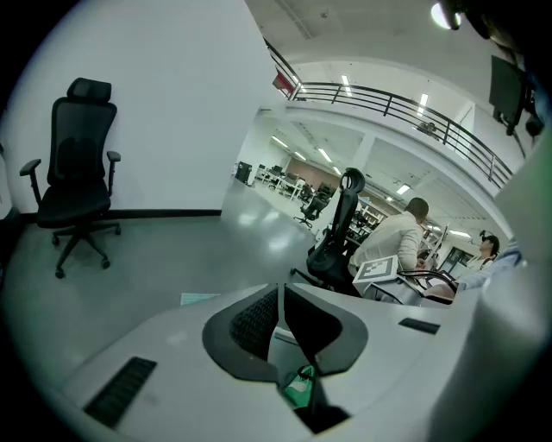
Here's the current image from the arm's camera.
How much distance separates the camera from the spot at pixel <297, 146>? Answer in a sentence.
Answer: That's 17.2 feet.
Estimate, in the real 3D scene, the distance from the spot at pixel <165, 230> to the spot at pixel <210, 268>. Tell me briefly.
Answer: Around 2.2 feet, point to point.
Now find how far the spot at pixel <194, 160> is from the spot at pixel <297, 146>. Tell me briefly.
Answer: roughly 16.9 feet
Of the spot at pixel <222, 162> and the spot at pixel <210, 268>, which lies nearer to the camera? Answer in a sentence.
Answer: The nearer one is the spot at pixel <210, 268>.
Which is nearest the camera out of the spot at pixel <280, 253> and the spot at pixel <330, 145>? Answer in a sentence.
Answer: The spot at pixel <280, 253> sits closer.
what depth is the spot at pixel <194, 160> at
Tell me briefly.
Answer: Around 4.0 feet.
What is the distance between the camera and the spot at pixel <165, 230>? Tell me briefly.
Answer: About 3.6 feet from the camera.
